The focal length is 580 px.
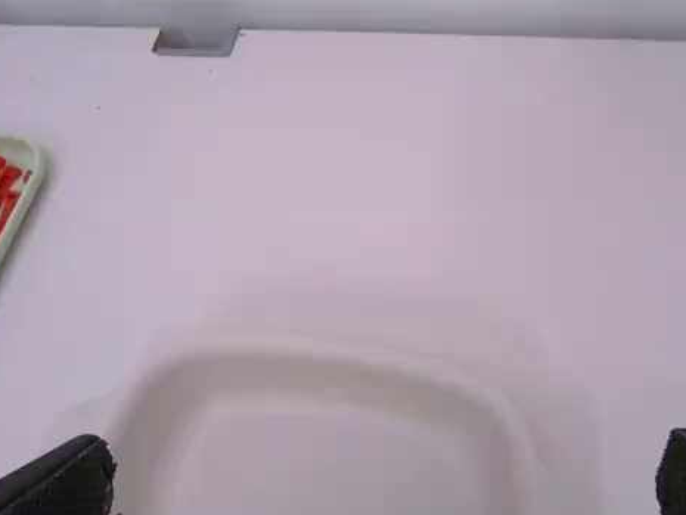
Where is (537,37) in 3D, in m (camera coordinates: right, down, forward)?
(0.144, -0.163, 0.416)

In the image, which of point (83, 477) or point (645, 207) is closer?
point (83, 477)

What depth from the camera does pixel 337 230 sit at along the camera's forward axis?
35.0cm

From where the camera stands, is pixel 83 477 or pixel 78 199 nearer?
pixel 83 477

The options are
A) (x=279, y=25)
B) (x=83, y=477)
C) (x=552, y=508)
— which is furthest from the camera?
(x=279, y=25)

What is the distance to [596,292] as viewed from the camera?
0.31m

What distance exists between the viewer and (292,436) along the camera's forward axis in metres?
0.29

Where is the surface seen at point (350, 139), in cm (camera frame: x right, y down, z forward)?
(0.5, -7.8, 38.6)

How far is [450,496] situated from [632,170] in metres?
0.23

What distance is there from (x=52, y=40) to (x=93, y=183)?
0.17 metres

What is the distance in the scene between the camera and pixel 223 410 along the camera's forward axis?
29.8 cm

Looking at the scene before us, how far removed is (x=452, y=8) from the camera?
1.419 ft

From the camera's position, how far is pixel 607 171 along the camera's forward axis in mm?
348

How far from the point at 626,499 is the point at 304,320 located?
181 millimetres

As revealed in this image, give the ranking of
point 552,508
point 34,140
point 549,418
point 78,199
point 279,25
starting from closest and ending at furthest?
point 552,508, point 549,418, point 78,199, point 34,140, point 279,25

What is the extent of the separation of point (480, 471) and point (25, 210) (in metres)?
0.31

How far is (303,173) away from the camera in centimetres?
37.5

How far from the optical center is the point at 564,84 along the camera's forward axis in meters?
0.39

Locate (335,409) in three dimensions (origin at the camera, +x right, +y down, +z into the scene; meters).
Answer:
(-0.003, 0.076, 0.290)

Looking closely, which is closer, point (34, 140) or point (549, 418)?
point (549, 418)

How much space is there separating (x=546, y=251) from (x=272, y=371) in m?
0.17

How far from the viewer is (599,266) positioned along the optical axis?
1.037ft

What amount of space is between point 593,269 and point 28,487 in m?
0.30
